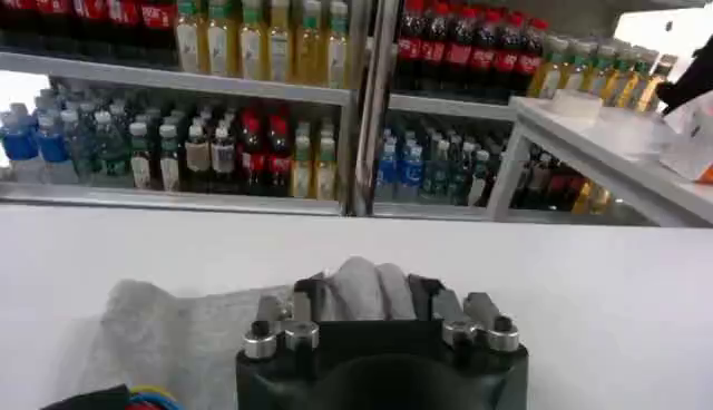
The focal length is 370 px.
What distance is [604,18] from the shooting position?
0.996 metres

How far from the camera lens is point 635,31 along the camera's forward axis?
1.033 metres
